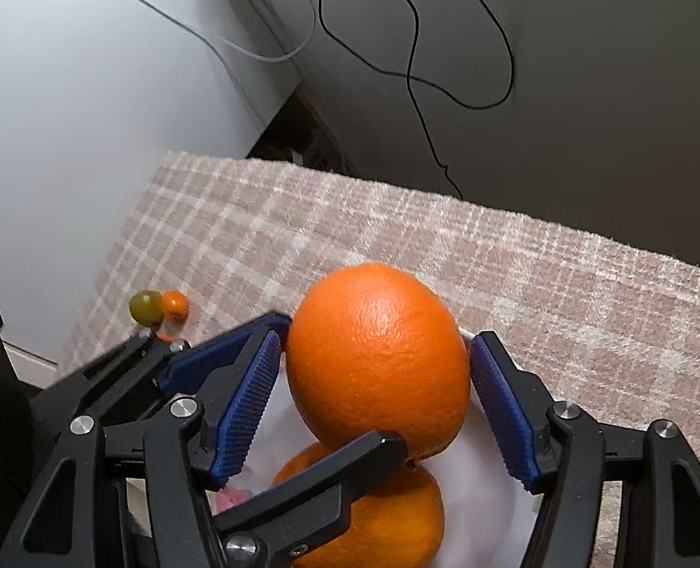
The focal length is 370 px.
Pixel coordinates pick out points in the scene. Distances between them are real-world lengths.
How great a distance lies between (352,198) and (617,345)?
19.6cm

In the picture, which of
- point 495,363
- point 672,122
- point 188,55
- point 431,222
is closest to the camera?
point 495,363

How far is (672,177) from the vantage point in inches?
13.91

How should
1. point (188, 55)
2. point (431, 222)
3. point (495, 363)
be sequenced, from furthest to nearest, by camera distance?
point (188, 55)
point (431, 222)
point (495, 363)

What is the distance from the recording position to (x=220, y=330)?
0.871 ft

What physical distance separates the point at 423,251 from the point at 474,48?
1.049 ft

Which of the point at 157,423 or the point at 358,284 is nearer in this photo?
the point at 157,423

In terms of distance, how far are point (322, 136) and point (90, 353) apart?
604 mm

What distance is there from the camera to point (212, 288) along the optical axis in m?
0.286

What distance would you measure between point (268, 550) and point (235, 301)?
21.9 cm

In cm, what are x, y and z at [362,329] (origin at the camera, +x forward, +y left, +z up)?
(10.4, -0.3, -1.3)

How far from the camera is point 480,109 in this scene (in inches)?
18.00

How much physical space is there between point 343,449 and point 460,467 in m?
0.097

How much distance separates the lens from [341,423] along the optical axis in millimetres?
103

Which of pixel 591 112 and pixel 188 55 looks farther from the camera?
pixel 188 55

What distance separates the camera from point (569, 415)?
0.072 meters

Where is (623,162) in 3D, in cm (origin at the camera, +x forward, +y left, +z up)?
(39.3, -38.5, 16.1)

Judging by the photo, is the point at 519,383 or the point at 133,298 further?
the point at 133,298

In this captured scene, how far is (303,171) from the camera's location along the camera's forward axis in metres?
0.293

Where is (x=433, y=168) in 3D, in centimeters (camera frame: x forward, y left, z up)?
(65.2, -15.5, 21.4)

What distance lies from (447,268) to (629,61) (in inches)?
13.24

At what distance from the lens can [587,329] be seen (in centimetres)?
15.6

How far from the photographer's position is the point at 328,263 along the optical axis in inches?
9.60
